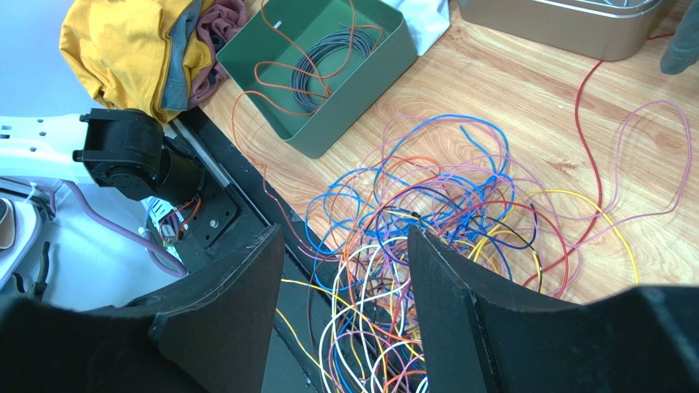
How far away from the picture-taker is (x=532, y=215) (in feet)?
0.99

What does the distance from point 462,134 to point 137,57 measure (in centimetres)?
45.4

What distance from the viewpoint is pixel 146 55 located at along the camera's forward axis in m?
0.49

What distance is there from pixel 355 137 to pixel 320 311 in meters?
0.20

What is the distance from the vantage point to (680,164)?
27.3 centimetres

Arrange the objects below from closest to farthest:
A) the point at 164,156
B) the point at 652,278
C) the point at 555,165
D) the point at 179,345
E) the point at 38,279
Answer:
the point at 179,345
the point at 652,278
the point at 555,165
the point at 164,156
the point at 38,279

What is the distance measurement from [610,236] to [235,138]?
44.7 centimetres

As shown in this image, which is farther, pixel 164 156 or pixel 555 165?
pixel 164 156

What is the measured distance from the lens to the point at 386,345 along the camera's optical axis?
1.070ft

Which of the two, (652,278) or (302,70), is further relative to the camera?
(302,70)

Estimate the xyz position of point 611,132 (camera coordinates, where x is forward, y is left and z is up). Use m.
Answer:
(0.300, -0.229, 0.054)

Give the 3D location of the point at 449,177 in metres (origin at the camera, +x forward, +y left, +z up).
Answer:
(0.346, -0.103, 0.017)

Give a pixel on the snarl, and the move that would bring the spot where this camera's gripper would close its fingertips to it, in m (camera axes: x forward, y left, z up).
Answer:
(426,204), offset (0.200, -0.082, 0.008)

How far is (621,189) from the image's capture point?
0.28 m

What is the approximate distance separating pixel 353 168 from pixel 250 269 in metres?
0.31

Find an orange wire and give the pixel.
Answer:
[282,83]

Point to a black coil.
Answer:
(328, 61)

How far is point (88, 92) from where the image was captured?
0.55 metres

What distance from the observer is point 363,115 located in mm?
418

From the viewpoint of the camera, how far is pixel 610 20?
11.03 inches
